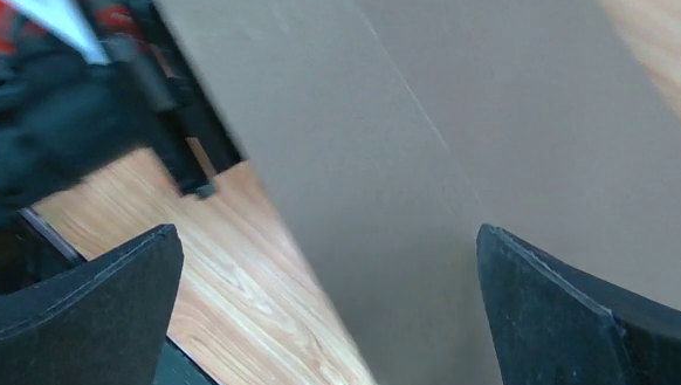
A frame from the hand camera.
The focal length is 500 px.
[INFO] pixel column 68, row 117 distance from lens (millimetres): 182
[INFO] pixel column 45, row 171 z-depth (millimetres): 187
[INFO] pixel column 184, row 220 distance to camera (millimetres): 429
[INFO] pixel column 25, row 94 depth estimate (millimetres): 177
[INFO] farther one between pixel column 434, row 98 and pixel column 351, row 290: pixel column 434, row 98
